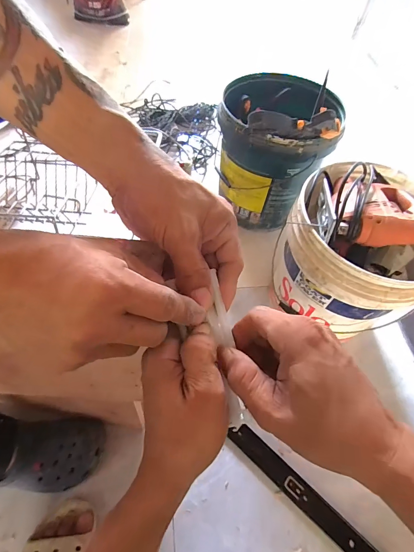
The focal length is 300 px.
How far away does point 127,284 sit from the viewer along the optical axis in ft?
0.572

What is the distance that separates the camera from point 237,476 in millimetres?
582

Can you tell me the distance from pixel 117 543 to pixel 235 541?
459mm

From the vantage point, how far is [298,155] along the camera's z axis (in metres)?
0.685

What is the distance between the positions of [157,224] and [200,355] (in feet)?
0.322

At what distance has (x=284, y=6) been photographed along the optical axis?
6.029 feet

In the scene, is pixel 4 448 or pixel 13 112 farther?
pixel 4 448

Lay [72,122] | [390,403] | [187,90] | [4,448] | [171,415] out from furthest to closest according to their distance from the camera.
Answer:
[187,90]
[390,403]
[4,448]
[72,122]
[171,415]

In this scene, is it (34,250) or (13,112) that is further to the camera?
(13,112)

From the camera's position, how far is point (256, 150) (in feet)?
2.271

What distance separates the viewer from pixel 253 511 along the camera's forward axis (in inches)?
22.04

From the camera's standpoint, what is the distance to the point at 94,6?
154.6 centimetres

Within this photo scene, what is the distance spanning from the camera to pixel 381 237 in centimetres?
49.6

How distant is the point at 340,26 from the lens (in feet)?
5.719

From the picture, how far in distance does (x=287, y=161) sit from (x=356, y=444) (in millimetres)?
654

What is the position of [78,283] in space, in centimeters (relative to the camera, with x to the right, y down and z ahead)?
(-6.9, 0.4, 16.3)

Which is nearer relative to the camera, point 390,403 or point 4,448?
point 4,448

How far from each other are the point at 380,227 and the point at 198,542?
613mm

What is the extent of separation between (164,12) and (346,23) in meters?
1.077

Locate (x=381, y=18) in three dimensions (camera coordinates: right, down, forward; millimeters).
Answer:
(888, -1311, 1553)

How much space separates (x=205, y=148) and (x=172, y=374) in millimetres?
1053

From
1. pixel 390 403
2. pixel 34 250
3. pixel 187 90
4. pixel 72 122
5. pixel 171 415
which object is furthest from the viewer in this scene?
pixel 187 90

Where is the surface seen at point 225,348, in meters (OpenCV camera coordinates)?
(0.014, 0.054, 0.228)
